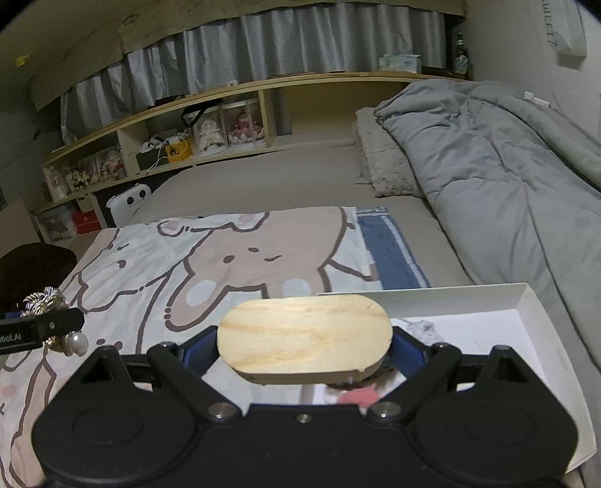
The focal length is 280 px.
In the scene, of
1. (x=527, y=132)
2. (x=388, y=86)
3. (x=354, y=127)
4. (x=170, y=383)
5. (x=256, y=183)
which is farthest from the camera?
(x=388, y=86)

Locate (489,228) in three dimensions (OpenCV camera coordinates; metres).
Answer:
(0.310, -0.055, 0.406)

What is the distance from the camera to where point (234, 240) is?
1.877 feet

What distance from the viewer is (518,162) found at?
44.5 centimetres

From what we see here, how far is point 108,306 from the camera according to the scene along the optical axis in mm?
429

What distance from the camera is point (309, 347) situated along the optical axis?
11.3 cm

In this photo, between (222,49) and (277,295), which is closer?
(277,295)

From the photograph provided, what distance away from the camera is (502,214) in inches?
15.76

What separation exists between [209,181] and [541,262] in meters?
0.949

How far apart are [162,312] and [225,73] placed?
1234 mm

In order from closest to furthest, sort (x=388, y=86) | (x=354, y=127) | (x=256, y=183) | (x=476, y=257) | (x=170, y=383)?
(x=170, y=383) < (x=476, y=257) < (x=256, y=183) < (x=354, y=127) < (x=388, y=86)

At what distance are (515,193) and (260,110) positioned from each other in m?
0.962

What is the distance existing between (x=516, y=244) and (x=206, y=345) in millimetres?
447

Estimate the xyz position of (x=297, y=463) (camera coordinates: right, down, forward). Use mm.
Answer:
(-2, 37, 41)

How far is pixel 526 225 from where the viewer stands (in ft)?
1.160

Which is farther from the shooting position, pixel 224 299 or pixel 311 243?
pixel 311 243

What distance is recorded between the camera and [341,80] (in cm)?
88.9

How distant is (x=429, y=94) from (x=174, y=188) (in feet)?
2.912

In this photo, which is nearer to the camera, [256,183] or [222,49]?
[256,183]

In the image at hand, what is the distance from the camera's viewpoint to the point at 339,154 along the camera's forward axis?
3.176 ft

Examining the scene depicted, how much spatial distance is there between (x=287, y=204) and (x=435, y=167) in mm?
379

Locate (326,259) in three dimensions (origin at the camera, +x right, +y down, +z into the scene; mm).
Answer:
(32, -3, 483)

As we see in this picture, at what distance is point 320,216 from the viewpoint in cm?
59.1
